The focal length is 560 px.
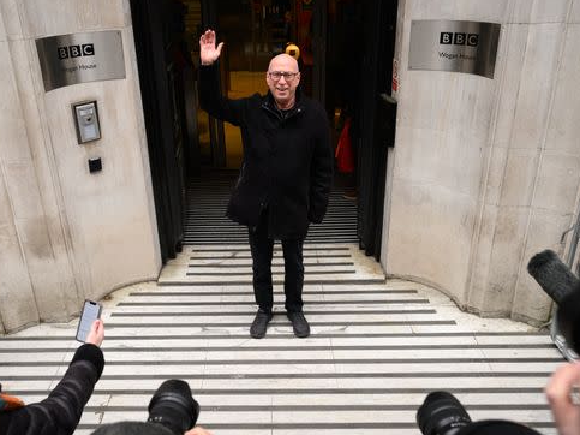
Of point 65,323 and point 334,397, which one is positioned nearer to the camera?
point 334,397

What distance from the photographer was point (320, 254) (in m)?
5.09

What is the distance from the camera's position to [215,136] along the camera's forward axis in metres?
6.82

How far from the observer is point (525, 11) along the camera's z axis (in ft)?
11.2

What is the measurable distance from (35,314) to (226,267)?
1584 mm

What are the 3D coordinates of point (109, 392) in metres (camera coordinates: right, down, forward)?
(-1.13, 1.10, 3.46)

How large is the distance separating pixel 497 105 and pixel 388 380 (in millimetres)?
1908

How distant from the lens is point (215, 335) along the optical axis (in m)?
4.01

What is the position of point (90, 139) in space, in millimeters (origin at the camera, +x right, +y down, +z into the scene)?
(-1423, -553, 3955)

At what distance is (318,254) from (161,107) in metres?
1.88

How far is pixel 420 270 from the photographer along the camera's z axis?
457 centimetres

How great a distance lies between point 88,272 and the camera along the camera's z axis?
423 cm

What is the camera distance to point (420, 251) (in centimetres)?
451

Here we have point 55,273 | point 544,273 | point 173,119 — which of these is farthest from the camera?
point 173,119

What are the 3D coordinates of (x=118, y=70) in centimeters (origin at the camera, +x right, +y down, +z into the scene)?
(-123, -105, 397)

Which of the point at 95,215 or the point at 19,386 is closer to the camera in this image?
the point at 19,386

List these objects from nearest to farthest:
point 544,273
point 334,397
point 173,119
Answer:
point 544,273
point 334,397
point 173,119

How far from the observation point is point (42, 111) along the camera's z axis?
3642 mm

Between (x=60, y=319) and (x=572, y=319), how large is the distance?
393cm

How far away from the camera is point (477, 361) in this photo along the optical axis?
377 cm

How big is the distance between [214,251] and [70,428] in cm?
334

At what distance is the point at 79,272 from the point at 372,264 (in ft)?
7.93
